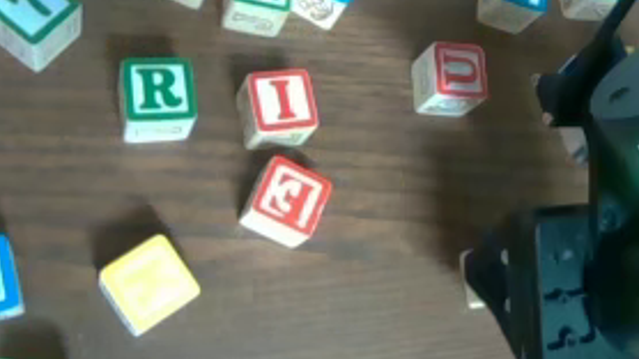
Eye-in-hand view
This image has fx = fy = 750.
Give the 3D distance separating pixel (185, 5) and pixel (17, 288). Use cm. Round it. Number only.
16
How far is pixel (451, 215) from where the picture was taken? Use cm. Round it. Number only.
40
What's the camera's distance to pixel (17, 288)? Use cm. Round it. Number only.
30
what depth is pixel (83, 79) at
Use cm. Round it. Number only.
36
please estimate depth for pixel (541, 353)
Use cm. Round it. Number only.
28
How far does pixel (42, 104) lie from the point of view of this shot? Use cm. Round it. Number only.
36
